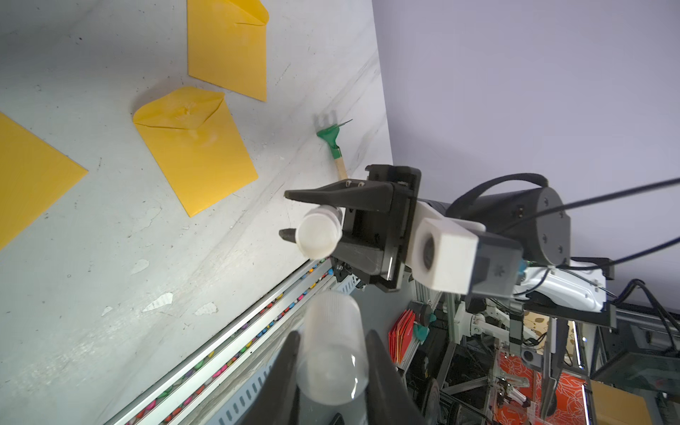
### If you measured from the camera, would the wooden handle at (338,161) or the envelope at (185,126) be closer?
envelope

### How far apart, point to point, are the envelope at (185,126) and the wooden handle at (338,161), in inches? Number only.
10.9

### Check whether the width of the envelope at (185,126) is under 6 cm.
No

